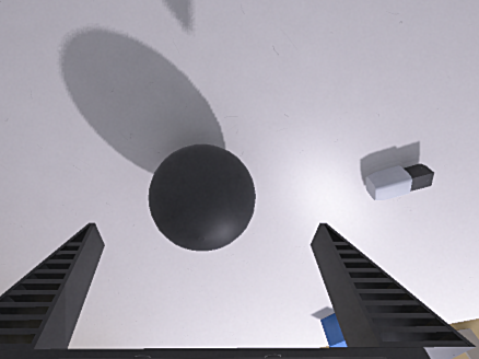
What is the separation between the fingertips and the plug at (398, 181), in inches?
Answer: 5.7 inches.
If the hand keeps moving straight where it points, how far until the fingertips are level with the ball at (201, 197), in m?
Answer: 0.016 metres.
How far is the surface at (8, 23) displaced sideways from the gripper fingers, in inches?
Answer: Left: 3.9 inches.
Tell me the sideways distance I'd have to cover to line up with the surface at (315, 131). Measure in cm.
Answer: Right: 7.2 centimetres.
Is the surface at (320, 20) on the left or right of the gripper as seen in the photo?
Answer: Right.
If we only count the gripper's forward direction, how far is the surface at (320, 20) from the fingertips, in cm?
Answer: 7.5 centimetres.
